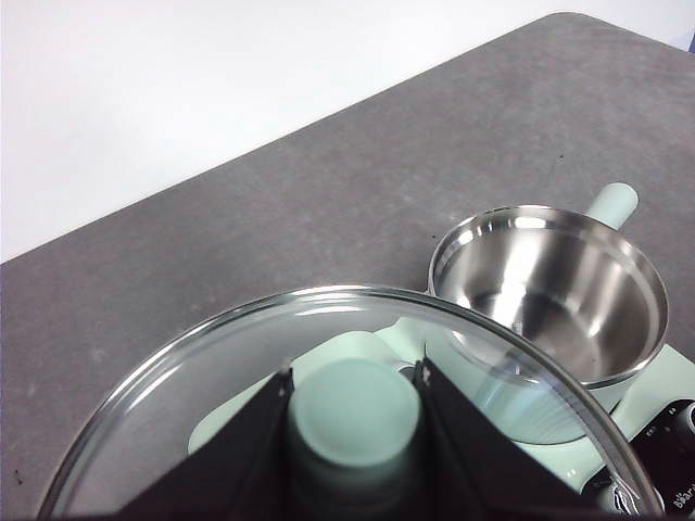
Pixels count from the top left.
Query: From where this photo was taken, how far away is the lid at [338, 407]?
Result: I'd say 3.3in.
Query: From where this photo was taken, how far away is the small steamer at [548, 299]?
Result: I'd say 16.1in.
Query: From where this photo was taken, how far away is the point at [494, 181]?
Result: I'd say 24.7in.
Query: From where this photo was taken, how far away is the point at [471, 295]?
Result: I'd say 16.0in.
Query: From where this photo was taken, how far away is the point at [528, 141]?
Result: I'd say 26.6in.
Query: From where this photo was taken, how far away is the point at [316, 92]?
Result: I'd say 28.0in.
